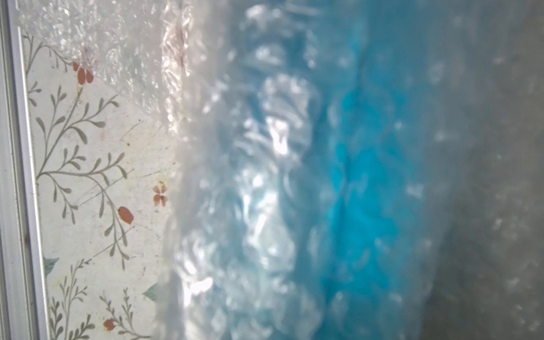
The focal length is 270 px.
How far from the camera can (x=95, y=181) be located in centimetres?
16.1

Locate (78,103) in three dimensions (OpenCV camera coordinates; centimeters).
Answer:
(-10.9, -3.6, 16.1)

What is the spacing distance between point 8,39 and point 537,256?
290mm

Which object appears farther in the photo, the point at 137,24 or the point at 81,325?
the point at 81,325

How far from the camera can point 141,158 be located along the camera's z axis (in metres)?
0.147

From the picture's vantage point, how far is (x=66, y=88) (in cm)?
16.4

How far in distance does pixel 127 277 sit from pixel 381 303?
14.4 centimetres

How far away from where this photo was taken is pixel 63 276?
0.177 metres

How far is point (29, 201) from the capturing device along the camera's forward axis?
0.184 metres

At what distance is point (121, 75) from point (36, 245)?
12.1cm

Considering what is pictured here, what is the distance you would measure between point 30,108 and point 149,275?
0.407 feet

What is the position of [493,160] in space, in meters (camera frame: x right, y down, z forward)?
(0.075, -0.003, 0.084)

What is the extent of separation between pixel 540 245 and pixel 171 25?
171 mm

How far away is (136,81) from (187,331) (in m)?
0.123

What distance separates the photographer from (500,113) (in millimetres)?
82

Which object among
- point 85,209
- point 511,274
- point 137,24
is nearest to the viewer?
point 511,274

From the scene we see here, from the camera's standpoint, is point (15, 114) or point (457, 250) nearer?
point (457, 250)

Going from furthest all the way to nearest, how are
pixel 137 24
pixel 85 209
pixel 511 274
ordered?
pixel 85 209
pixel 137 24
pixel 511 274

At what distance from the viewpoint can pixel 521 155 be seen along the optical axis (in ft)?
0.265

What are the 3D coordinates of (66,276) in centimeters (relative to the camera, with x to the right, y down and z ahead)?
(-12.4, 6.0, 17.7)

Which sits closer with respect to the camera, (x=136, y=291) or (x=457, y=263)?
(x=457, y=263)

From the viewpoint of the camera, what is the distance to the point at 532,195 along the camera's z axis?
0.264 feet

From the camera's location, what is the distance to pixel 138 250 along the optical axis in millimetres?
153
